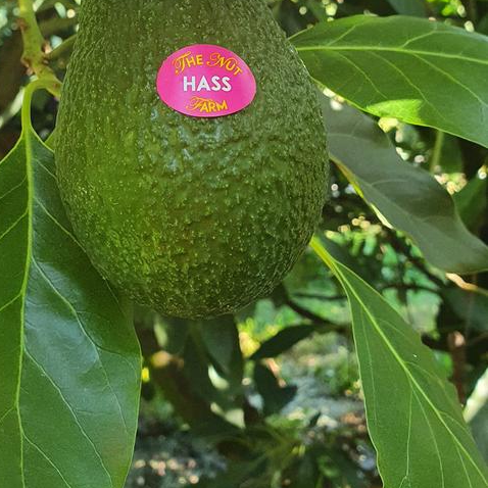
Tell me how far into the scene the avocado located at (156,152) sits, measured from the camera. A rough figure will do. Reply in plain English.
Estimated at 28 cm.

Looking at this photo, what's the depth of the label on avocado located at (205,81)? A rough figure will do. Reply in plain English.
Roughly 28 cm.

Looking at this photo, what's the depth of the surface at (435,77)? A rough figure will do. Reply in plain English.
That's 34 cm.

Please report the distance between the lens and the surface at (209,228). A rough figure will do. Reply in plain English.
Maybe 28 cm.

Is the surface at (152,112) more than 10 cm from where the picture was taken?
Yes.

